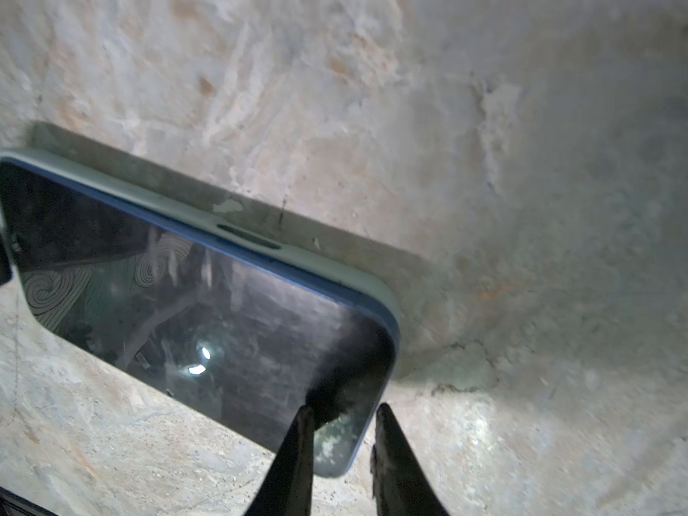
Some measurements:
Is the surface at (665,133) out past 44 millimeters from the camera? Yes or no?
yes
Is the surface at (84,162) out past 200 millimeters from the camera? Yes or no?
no
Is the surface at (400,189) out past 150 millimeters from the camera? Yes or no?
no
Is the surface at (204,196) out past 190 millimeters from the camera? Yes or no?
no
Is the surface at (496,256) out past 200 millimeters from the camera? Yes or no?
no
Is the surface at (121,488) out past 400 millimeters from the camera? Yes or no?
no
